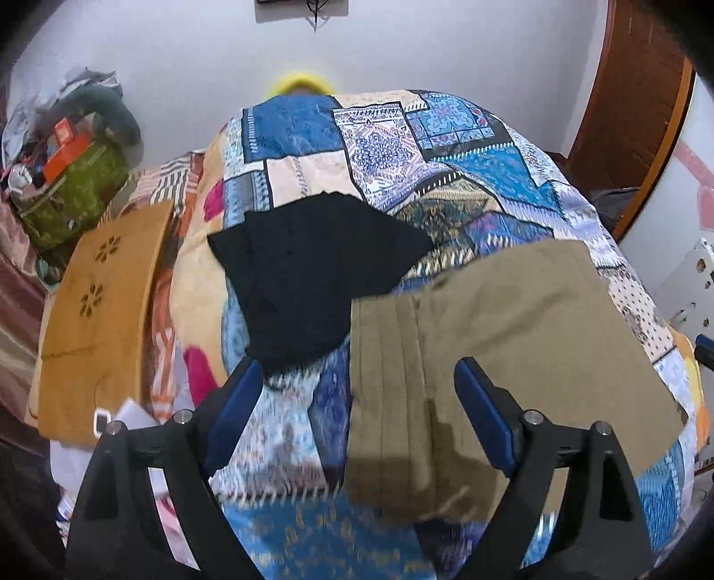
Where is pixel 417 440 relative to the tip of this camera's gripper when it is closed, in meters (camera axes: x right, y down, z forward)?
(0.036, 0.057, 0.013)

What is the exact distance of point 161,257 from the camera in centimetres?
41.4

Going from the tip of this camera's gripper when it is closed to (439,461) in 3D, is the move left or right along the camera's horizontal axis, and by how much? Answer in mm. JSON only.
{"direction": "right", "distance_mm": 47}

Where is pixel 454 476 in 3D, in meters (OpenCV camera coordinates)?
(0.054, 0.107, 0.121)

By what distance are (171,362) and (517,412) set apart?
419mm

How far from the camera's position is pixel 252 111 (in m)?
0.513

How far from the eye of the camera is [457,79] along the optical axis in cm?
115.0

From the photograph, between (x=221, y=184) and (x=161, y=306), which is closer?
(x=161, y=306)

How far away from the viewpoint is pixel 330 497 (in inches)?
7.04

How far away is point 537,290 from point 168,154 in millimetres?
1614

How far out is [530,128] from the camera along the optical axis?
4.938 ft

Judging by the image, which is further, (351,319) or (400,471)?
(351,319)

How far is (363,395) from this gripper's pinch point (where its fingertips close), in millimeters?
50

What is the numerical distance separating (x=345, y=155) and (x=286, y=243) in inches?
9.86

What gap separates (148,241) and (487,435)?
0.585 meters

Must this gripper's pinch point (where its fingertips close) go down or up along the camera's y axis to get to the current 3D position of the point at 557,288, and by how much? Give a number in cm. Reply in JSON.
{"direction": "up", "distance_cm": 3.4}

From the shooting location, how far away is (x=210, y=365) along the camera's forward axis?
0.847 ft

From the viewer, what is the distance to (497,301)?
19.0cm

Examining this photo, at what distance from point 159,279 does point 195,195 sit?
30.8cm

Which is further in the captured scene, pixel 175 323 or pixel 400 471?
pixel 175 323

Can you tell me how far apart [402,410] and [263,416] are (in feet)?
0.507

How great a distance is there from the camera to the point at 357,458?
13.9 centimetres

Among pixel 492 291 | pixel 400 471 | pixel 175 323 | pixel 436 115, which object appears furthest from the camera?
pixel 436 115

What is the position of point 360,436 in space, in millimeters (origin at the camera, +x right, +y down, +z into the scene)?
(1, 89, 148)

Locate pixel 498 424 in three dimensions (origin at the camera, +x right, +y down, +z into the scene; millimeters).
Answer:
(42, 41, 67)

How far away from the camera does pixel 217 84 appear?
0.891 metres

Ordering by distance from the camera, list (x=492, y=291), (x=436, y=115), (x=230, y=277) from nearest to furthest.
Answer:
(x=492, y=291) < (x=230, y=277) < (x=436, y=115)
